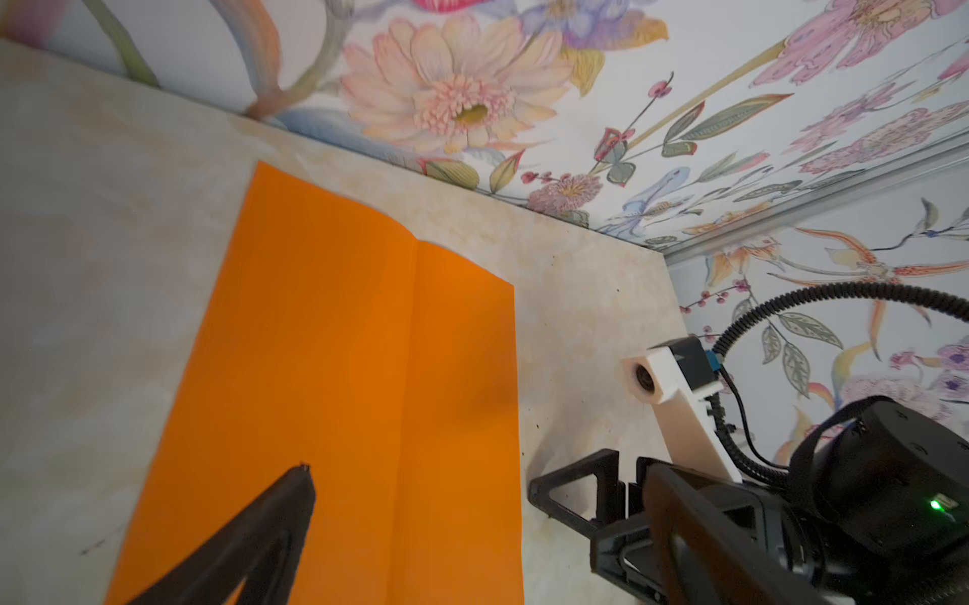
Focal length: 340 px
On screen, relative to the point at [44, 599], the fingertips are higher.
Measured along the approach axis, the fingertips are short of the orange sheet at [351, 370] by 9 cm.
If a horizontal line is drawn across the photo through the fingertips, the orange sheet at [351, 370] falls above it.
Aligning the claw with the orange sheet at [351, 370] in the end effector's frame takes 7 cm to the left and 3 cm down.
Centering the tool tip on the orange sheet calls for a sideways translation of 7 cm to the left.
